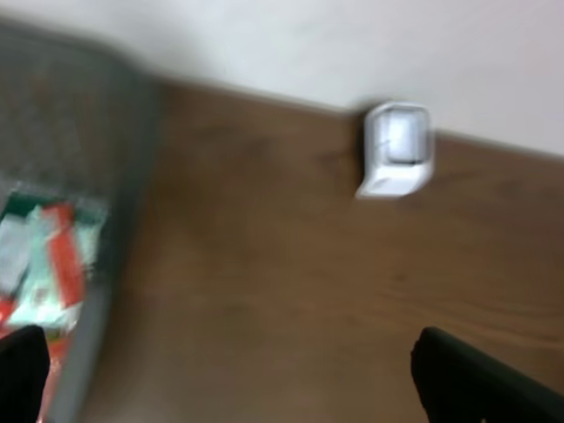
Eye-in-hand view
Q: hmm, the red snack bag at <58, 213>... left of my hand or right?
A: Left
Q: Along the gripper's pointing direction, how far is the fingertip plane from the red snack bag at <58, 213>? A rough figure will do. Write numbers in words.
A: Thirty-four centimetres
